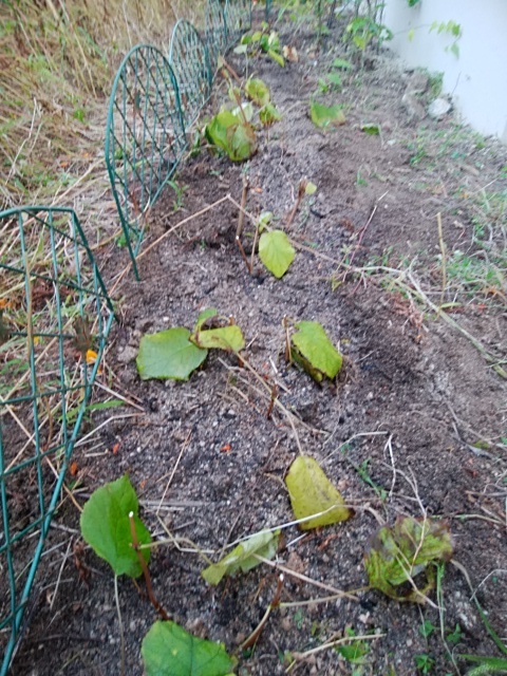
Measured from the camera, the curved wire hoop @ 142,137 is 1.256 m away.
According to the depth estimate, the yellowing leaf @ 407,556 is 0.620 m from the camera.
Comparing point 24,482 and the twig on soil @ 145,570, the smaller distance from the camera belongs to the twig on soil @ 145,570.
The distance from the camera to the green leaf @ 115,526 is 0.613 m.
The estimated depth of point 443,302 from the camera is 0.932 m.
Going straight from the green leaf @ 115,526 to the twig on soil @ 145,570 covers 0.050 m.
